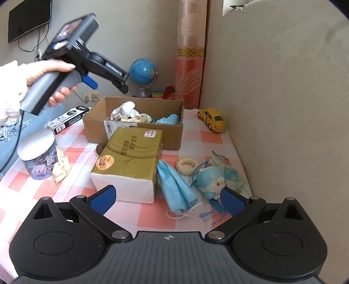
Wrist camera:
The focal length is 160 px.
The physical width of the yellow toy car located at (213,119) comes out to 54 mm.
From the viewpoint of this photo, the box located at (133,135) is 291 mm away.
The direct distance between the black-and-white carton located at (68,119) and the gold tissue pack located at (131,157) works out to 348 mm.
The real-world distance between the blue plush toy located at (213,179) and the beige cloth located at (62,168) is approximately 283 mm.
